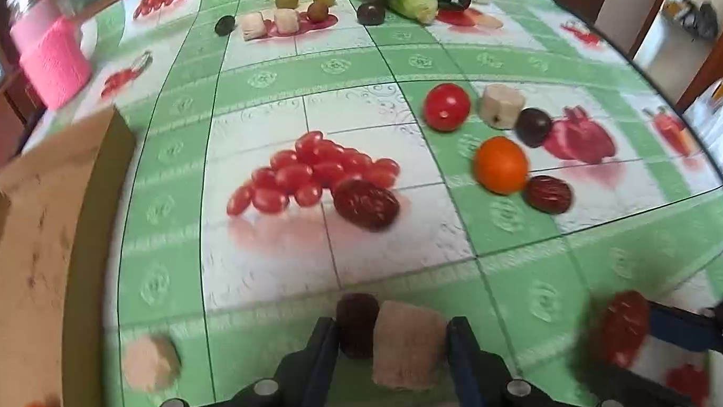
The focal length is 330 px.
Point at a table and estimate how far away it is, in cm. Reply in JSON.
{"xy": [527, 301], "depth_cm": 14.8}
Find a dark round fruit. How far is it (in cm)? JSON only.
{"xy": [357, 324], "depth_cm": 11.5}
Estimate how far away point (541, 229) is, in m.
0.17
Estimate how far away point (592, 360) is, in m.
0.12
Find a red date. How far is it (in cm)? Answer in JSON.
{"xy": [367, 203], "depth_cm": 14.7}
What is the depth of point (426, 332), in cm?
11.2
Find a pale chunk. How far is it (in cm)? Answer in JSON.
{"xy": [150, 361], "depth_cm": 10.4}
